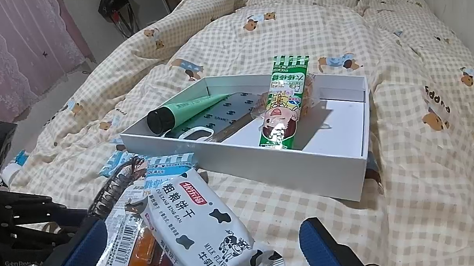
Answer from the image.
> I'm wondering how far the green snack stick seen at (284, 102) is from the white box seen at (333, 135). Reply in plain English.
The green snack stick seen at (284, 102) lies at a distance from the white box seen at (333, 135) of about 65 millimetres.
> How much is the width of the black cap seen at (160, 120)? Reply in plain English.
The true width of the black cap seen at (160, 120) is 36 millimetres.
